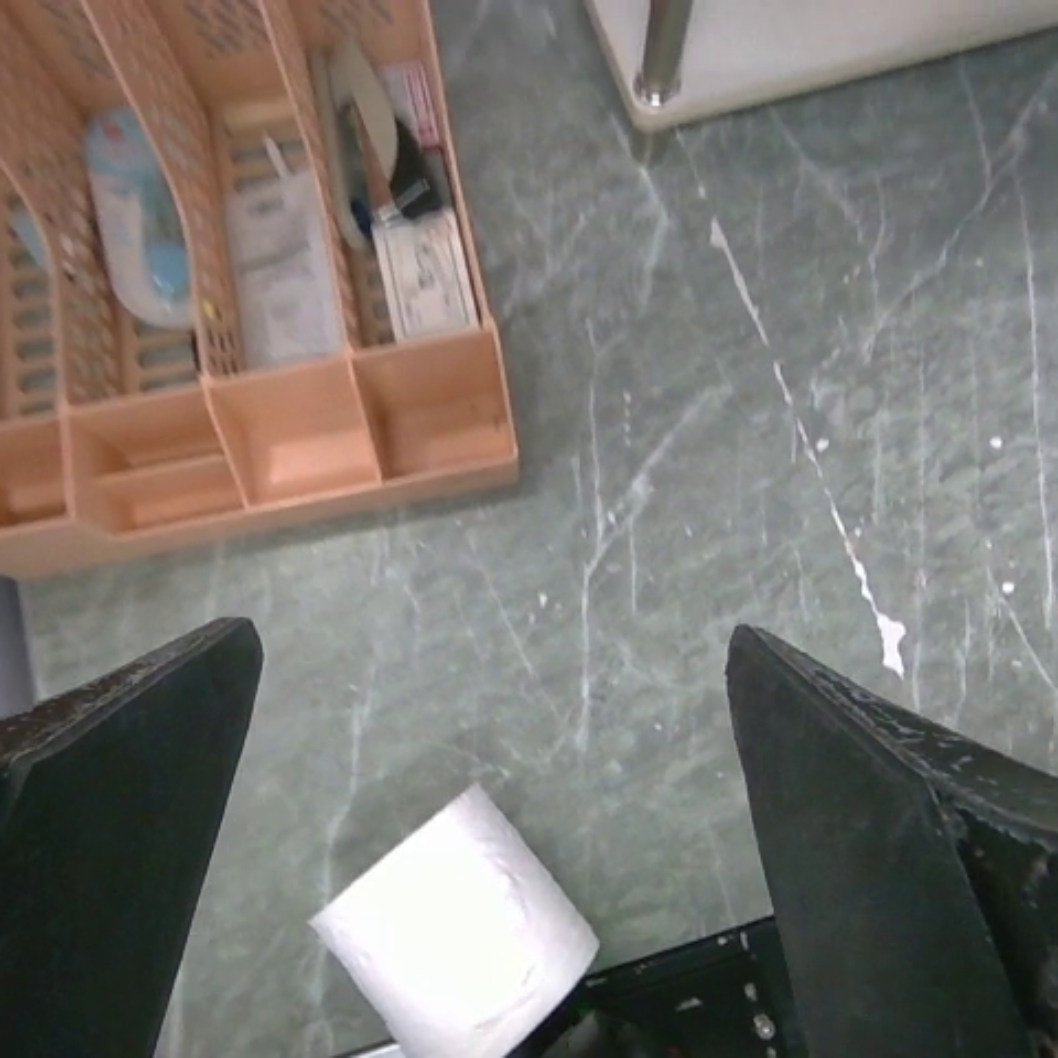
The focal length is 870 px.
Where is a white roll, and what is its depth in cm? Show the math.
Pixel: (461, 937)
Edge pixels: (376, 1008), (548, 874)
Size in the image = sqrt((548 - 376)^2 + (1008 - 874)^2) = 218 px
Real size: about 10.0 cm
Distance = focal length * real size / size in the image = 870 * 10.0 / 218 = 39.9 cm
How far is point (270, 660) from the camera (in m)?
0.53
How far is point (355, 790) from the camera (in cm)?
50.6
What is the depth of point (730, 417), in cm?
56.0
